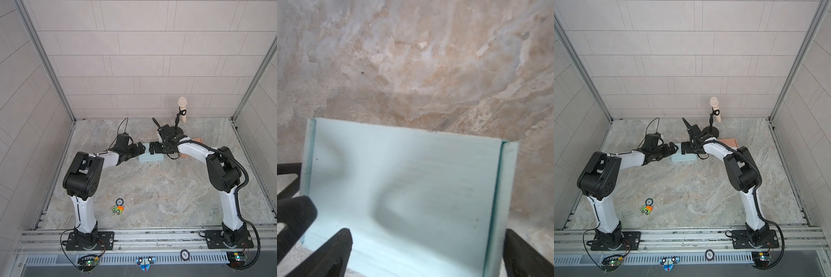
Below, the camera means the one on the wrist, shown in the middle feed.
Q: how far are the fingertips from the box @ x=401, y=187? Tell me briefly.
Around 3.1 centimeters, I'd say.
